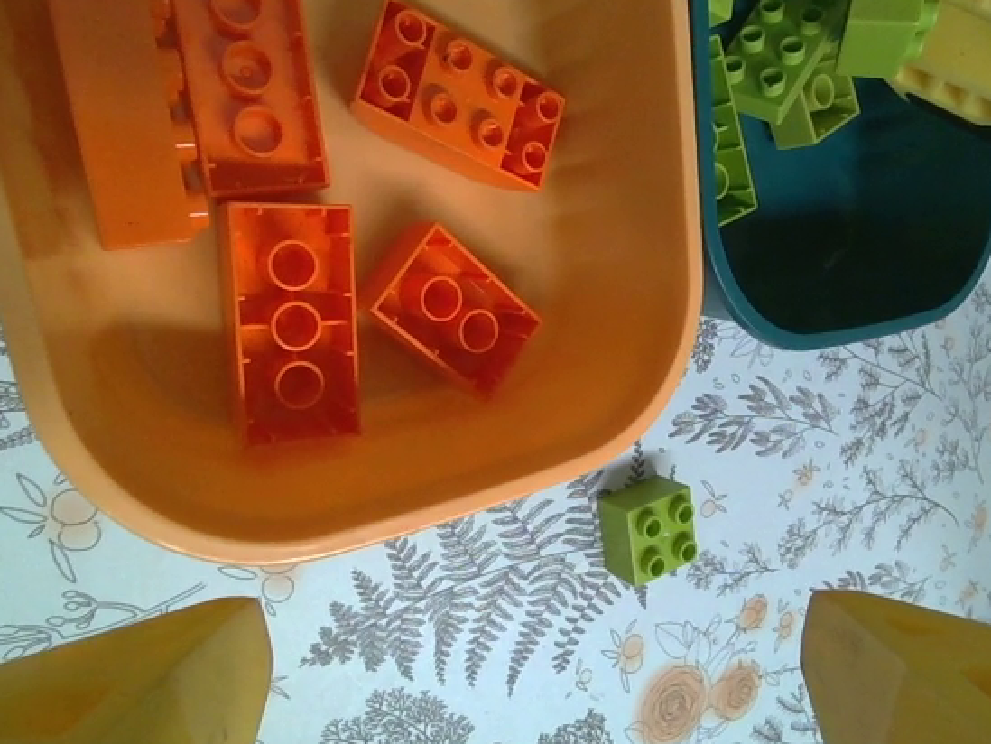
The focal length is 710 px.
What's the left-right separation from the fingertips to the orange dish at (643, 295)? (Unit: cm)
3.4 cm right
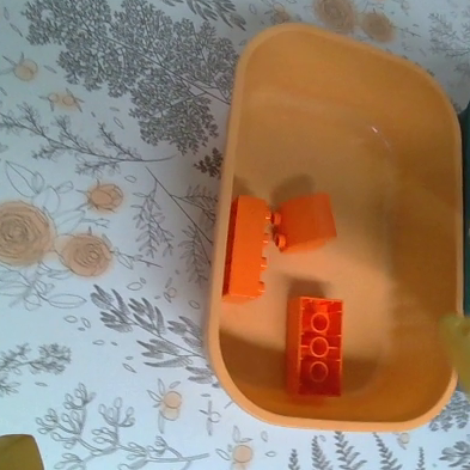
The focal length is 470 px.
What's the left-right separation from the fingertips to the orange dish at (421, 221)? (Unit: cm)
11.2 cm right
